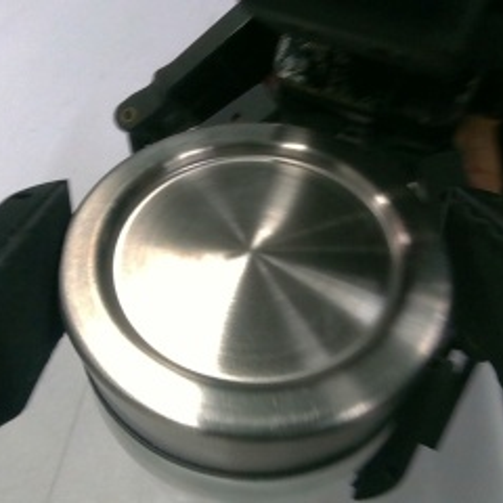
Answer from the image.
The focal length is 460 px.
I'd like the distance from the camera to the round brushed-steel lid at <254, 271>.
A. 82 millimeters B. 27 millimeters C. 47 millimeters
A
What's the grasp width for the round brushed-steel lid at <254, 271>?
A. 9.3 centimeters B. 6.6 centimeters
B
